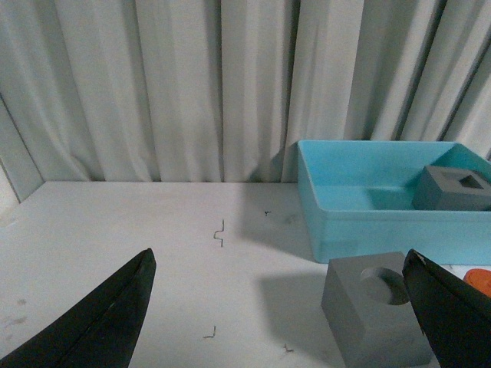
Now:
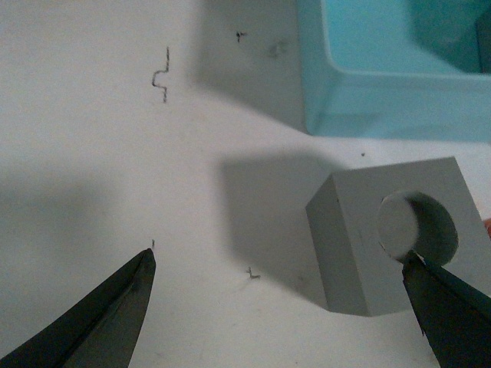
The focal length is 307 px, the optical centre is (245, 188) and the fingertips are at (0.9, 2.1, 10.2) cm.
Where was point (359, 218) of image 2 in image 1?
[350, 280]
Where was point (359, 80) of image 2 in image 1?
[339, 215]
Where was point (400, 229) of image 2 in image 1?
[379, 292]
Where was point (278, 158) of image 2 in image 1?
[298, 275]
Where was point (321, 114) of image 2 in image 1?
[321, 243]
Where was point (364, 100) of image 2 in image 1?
[344, 229]
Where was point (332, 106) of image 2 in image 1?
[327, 235]
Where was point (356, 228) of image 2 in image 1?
[350, 287]
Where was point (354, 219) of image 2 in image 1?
[347, 280]
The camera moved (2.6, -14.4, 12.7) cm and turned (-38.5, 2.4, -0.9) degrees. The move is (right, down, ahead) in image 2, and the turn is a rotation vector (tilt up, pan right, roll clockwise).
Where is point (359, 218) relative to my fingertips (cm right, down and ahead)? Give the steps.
Match in image 1: (350, 280)
Lens distortion: small
Without the rotation = (350, 280) rotated by (38.5, -2.4, 0.9) degrees = (339, 67)
Parallax in y = 67 - 218 = -151 px
Pixels from centre = 67 - 188 = -121 px
Depth = (focal length * move down - pixels from centre * move ahead) / parallax = (307 * (-14.4) - (-121) * 12.7) / (-151) = (-4420.8 - (-1536.7)) / (-151) = -2884.1 / (-151) = 19.1 cm
Right of the camera = (x - centre x) * depth / focal length = (359 - 245) * 19.1 / 307 = 7.1 cm
Down from the camera = (y - centre y) * depth / focal length = (218 - 188) * 19.1 / 307 = 1.9 cm
Offset = (right, down, depth) - fingertips = (7.1, 1.9, 19.1) - (0.9, 2.1, 10.2) = (6.2, -0.2, 8.9) cm
Between the fingers? no
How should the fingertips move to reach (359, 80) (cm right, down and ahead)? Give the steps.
Match in image 1: (339, 215)
Lens distortion: small
Without the rotation = (339, 215) rotated by (38.5, -2.4, 0.9) degrees = (342, -12)
Parallax in y = -12 - 80 = -92 px
Pixels from centre = -12 - 188 = -200 px
Depth = (focal length * move down - pixels from centre * move ahead) / parallax = (307 * (-14.4) - (-200) * 12.7) / (-92) = (-4420.8 - (-2540)) / (-92) = -1880.8 / (-92) = 20.4 cm
Right of the camera = (x - centre x) * depth / focal length = (359 - 245) * 20.4 / 307 = 7.6 cm
Down from the camera = (y - centre y) * depth / focal length = (80 - 188) * 20.4 / 307 = -7.2 cm
Offset = (right, down, depth) - fingertips = (7.6, -7.2, 20.4) - (0.9, 2.1, 10.2) = (6.7, -9.3, 10.2) cm
Between the fingers? no
